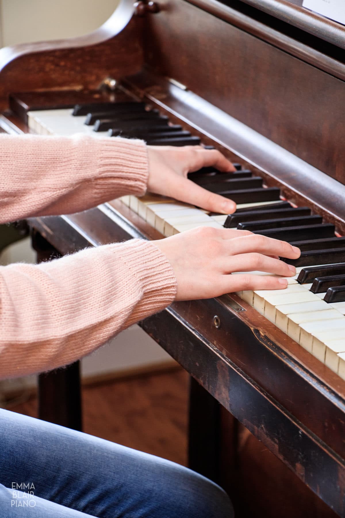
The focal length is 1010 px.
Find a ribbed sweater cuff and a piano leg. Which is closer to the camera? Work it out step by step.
Ribbed sweater cuff: at (148, 274), depth ≈ 101.3 cm
Piano leg: at (58, 380), depth ≈ 151.2 cm
Depths: 101.3 < 151.2
Closer: ribbed sweater cuff
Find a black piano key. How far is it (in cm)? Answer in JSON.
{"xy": [265, 215], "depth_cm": 114.9}
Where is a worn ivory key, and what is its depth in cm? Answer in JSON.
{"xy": [272, 293], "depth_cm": 101.0}
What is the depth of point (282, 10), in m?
1.19
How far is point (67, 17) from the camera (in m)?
2.03
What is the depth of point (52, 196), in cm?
117.8
